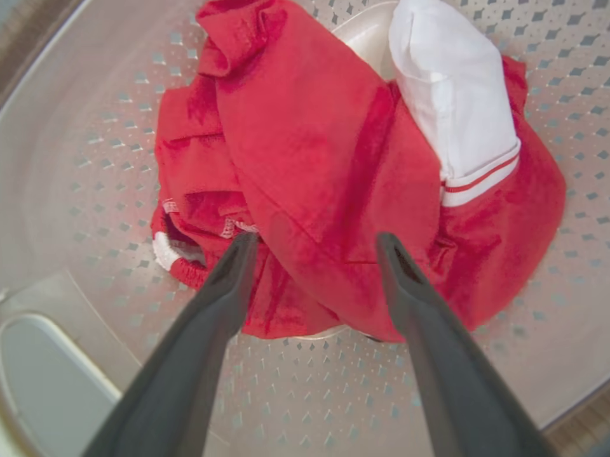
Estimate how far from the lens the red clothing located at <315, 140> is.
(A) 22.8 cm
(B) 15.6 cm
(B) 15.6 cm
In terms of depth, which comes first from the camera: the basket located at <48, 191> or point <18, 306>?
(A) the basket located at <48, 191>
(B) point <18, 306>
(B) point <18, 306>
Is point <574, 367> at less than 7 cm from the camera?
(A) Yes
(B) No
(B) No
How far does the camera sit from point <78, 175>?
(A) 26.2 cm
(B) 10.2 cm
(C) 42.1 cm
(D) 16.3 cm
(D) 16.3 cm
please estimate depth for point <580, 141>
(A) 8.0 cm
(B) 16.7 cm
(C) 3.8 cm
(B) 16.7 cm
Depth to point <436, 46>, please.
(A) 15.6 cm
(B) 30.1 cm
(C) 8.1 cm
(A) 15.6 cm
